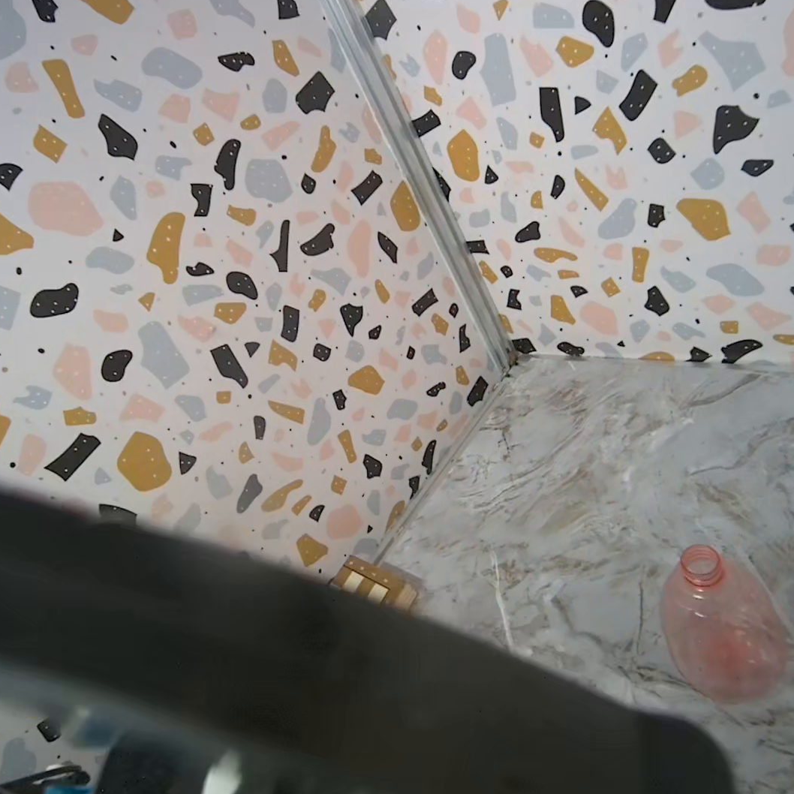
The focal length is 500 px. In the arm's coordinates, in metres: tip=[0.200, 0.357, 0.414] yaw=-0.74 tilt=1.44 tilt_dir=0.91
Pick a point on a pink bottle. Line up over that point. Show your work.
Pink bottle: pixel (724, 630)
Where the gripper would land: (414, 719)
Offset right in the image: about 0.081 m
Offset up in the image: about 0.178 m
Image right, in the arm's axes = (cos(yaw), sin(yaw)) = (cos(-0.74), sin(-0.74)) = (0.738, -0.674)
Image up, in the arm's axes = (-sin(yaw), cos(yaw)) = (0.674, 0.738)
Move = offset right * image right + offset up * image up = 0.081 * (0.738, -0.674) + 0.178 * (0.674, 0.738) = (0.180, 0.077) m
Goal = tip + move = (0.200, 0.357) + (0.180, 0.077) = (0.380, 0.434) m
Distance to move = sqrt(0.180^2 + 0.077^2) = 0.196 m
Lined up already (within 0.02 m)? 0.196 >= 0.02, so no
